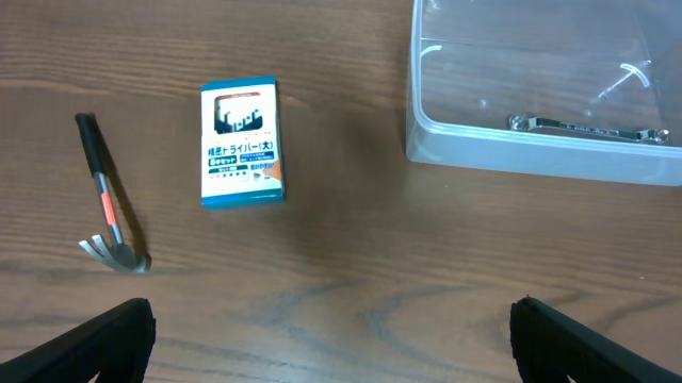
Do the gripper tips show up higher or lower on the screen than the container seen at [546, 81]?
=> lower
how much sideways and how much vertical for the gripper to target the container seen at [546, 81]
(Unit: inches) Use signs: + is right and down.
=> +9.2, -0.5
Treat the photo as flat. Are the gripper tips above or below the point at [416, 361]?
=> above
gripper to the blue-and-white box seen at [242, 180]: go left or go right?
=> left
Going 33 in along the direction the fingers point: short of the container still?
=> no
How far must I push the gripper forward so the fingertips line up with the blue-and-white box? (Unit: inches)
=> 9.0
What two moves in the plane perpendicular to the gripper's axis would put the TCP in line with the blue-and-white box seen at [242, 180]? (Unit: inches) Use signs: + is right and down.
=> -3.8, +2.5
